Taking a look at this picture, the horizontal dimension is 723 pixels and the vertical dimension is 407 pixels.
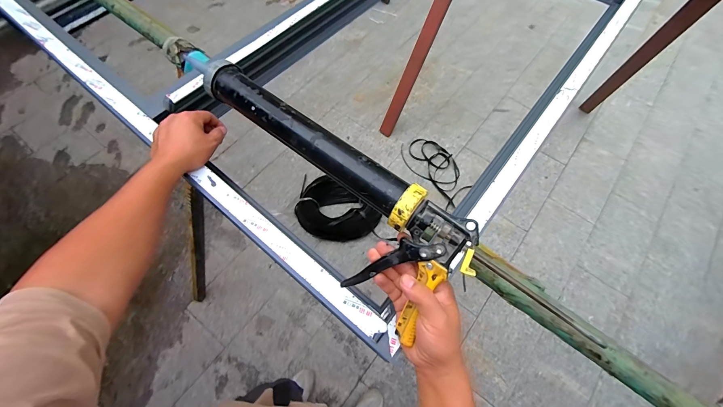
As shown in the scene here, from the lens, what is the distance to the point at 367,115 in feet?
7.05

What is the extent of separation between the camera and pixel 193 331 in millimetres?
1546

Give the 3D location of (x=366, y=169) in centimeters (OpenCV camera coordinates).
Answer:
(0.7, -4.4, 39.6)

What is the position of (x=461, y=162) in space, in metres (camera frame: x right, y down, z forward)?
(0.646, -0.268, 1.985)

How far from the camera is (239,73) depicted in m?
0.49

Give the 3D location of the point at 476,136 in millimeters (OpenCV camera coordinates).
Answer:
(775, -450, 2072)

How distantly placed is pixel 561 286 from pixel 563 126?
122.2 centimetres

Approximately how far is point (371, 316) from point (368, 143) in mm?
1692

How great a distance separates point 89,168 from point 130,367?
1.30 m

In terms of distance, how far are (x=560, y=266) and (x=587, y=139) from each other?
40.67 inches

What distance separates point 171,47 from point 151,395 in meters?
1.52

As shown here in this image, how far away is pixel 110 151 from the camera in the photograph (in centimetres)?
198.8

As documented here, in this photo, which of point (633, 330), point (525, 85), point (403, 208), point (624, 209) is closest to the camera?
point (403, 208)

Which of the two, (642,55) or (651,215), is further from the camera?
(651,215)

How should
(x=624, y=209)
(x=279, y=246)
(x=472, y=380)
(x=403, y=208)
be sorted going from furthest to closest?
(x=624, y=209) → (x=472, y=380) → (x=279, y=246) → (x=403, y=208)

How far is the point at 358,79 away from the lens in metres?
2.29

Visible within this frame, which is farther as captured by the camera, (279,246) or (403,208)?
(279,246)

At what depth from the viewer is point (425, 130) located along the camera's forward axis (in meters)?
2.09

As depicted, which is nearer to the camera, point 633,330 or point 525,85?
point 633,330

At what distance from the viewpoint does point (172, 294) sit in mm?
1623

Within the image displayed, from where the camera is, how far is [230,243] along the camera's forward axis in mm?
1745

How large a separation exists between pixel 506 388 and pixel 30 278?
69.15 inches

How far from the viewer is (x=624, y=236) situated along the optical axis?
185.6cm
